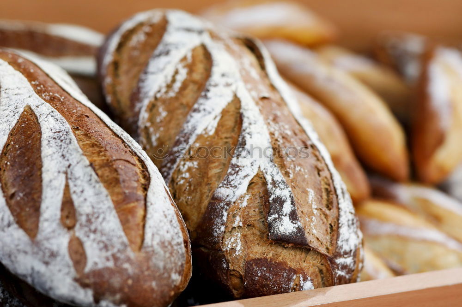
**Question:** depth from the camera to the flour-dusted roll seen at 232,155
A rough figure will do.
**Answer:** 38 cm.

